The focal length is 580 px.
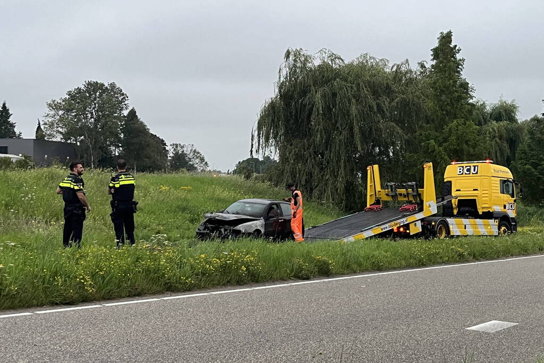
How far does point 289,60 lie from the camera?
103ft

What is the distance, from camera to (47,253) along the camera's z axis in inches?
343

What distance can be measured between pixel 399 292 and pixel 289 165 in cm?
2212

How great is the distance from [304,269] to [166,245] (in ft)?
8.66

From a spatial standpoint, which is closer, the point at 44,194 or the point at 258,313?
the point at 258,313

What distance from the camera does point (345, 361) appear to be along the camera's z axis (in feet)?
16.4

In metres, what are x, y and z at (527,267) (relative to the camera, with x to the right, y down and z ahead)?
(5.70, 1.91, 13.02)

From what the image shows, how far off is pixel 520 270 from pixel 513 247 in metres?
4.52

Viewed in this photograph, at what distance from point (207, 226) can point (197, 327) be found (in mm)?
9842

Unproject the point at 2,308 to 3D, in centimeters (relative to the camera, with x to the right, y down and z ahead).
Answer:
(-328, 155, 710)

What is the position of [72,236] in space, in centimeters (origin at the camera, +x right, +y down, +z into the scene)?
(-379, 105, 1105)

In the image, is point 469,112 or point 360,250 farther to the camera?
point 469,112

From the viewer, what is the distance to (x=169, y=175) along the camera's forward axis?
30.9 meters

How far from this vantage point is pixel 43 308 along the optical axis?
7199 millimetres

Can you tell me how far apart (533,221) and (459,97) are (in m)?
8.27

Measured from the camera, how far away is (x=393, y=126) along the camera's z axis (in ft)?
99.8

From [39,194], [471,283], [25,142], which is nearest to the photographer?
[471,283]

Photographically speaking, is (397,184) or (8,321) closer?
(8,321)

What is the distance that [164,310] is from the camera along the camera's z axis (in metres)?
7.13

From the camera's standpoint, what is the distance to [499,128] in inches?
1681

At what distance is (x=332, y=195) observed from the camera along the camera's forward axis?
30.0 meters

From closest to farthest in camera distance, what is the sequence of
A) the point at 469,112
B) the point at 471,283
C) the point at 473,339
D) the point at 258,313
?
the point at 473,339 < the point at 258,313 < the point at 471,283 < the point at 469,112

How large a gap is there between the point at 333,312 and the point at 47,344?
3391 mm
